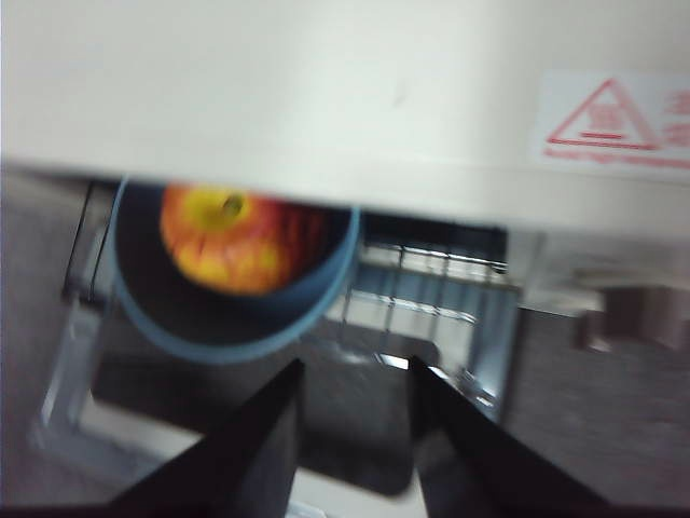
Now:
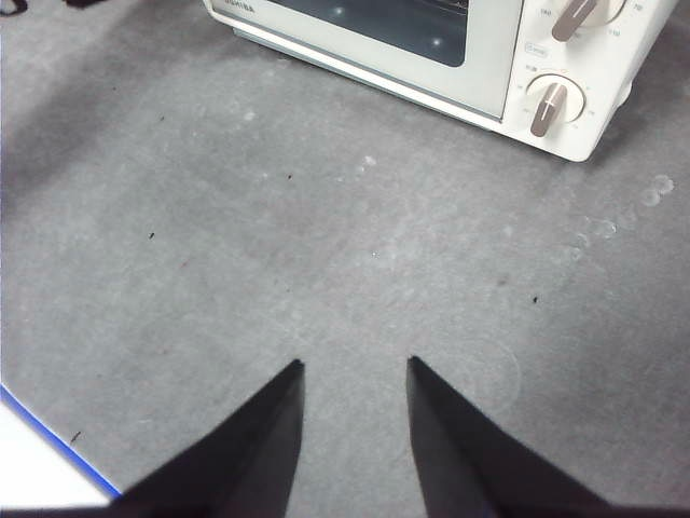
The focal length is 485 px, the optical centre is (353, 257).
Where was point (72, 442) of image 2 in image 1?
out of view
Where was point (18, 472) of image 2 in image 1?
out of view
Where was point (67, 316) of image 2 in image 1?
out of view
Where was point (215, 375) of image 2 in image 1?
out of view
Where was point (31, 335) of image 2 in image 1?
out of view
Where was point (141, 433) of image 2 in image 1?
out of view
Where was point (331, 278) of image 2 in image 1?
out of view
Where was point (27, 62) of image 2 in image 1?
out of view
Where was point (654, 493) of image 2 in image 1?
out of view
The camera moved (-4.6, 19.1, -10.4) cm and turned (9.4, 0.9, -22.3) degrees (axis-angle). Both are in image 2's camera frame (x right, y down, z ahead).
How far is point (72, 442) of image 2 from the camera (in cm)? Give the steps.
In image 1: out of view, so can't triangulate
Estimated depth ≈ 33.7 cm
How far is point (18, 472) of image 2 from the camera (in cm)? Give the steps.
In image 1: out of view, so can't triangulate
Estimated depth ≈ 33.3 cm
